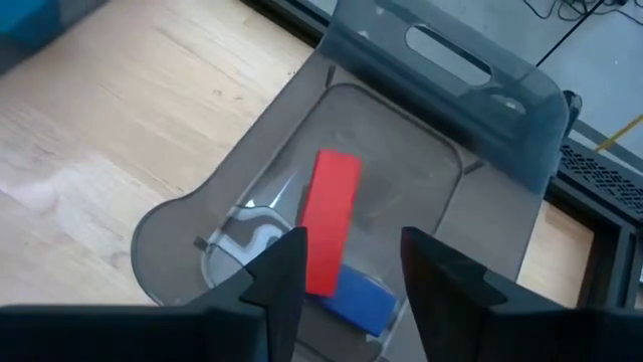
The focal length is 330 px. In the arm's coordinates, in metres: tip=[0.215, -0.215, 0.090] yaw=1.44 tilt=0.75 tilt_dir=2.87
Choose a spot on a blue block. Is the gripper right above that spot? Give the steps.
Blue block: pixel (362, 296)
Where the gripper would land: (318, 272)
Offset right in the picture ~ 0.024 m
Offset up in the picture ~ -0.014 m
Picture right, in the arm's axes = (cos(yaw), sin(yaw)) = (cos(1.44), sin(1.44)) = (0.130, 0.991)
Picture up, in the arm's axes = (-sin(yaw), cos(yaw)) = (-0.991, 0.130)
Move = offset right * picture right + offset up * picture up = 0.024 * (0.130, 0.991) + (-0.014) * (-0.991, 0.130) = (0.017, 0.022) m
Goal = tip + move = (0.215, -0.215) + (0.017, 0.022) = (0.232, -0.193) m
Distance to move = sqrt(0.017**2 + 0.022**2) = 0.028 m
Lined up (within 0.02 m)? 0.028 >= 0.02, so no
